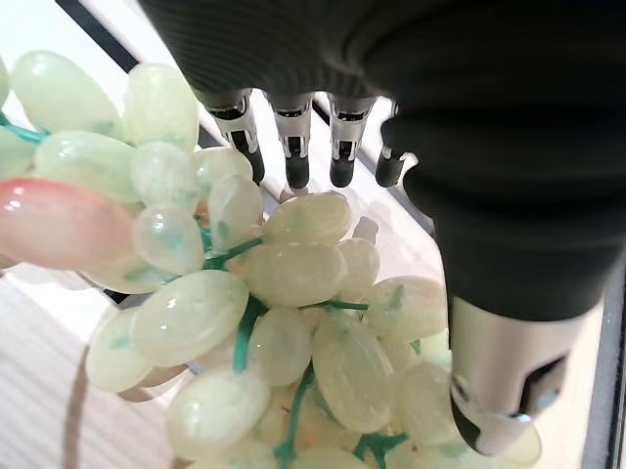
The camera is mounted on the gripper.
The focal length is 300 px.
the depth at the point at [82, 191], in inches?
approx. 3.5 in

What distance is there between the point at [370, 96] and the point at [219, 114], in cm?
approx. 5.0 cm

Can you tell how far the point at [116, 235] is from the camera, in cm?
approx. 9.1 cm

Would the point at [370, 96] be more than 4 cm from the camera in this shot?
yes

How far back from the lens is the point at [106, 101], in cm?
approx. 10.4 cm

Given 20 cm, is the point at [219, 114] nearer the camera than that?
yes

